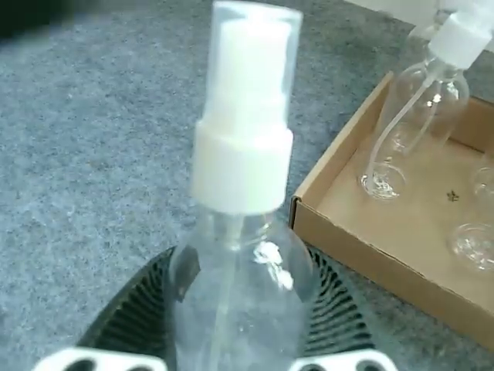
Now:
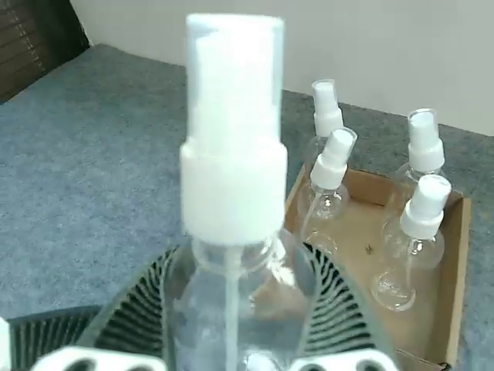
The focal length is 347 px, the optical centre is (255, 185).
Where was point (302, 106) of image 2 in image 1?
[384, 25]
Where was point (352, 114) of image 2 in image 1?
hidden
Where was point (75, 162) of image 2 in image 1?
[101, 36]
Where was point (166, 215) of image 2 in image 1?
[197, 109]
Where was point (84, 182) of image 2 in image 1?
[107, 57]
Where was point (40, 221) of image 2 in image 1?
[48, 88]
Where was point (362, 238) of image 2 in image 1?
[444, 181]
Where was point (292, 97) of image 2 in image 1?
[372, 14]
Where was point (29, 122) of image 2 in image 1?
out of view
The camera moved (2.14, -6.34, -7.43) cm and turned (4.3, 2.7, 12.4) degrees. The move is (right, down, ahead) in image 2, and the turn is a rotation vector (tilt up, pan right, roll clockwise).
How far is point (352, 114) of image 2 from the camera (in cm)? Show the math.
Match in image 1: hidden, so can't triangulate
Depth by eye ≈ 46.5 cm
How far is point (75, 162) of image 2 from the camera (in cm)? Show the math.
Match in image 1: (101, 36)
Lens distortion: small
With the camera's turn undone = (101, 36) rotated by (-4.3, -2.7, -12.4) degrees = (59, 100)
Disparity in y = 100 − 162 = -62 px
Pixels from centre = 100 − 185 = -85 px
Depth = (focal length × move down − pixels from centre × move ahead) ÷ disparity = (347 × (-6.34) − (-85) × (-7.43)) ÷ (-62) = (-2199.98 − 631.55) ÷ (-62) = -2831.53 ÷ (-62) = 45.7 cm
